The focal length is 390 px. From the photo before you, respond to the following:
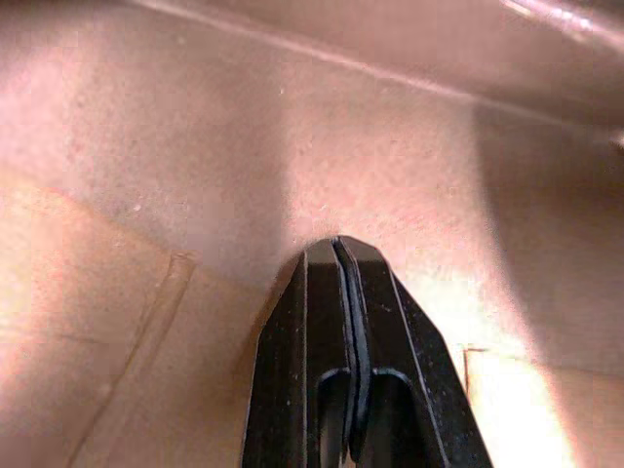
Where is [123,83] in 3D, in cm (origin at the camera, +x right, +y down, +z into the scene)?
(-4.6, -3.8, 9.7)

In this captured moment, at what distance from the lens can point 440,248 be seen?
0.106 m

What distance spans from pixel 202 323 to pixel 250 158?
42 millimetres

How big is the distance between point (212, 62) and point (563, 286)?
112 millimetres

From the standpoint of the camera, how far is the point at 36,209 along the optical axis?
85 mm

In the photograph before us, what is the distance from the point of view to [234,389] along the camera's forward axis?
8.1cm

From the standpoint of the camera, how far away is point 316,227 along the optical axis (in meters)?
0.097

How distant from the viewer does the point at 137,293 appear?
8.5 cm

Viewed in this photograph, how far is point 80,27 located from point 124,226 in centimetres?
5.4

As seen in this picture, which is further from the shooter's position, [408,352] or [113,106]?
[113,106]

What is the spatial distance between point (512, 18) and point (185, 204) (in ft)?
0.304

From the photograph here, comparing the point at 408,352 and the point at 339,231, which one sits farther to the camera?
the point at 339,231

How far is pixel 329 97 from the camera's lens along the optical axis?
0.343 feet

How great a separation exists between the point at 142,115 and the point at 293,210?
4.5cm

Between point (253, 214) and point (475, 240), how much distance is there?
0.062 m

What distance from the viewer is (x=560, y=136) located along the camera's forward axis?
113mm

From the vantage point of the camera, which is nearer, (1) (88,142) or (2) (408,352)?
(2) (408,352)

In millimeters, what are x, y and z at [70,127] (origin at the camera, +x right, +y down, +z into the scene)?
(-57, -25, 92)

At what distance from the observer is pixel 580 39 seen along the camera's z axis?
9.6 cm

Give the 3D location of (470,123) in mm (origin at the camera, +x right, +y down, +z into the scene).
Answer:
(47, -32, 112)

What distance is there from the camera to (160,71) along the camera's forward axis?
0.100m
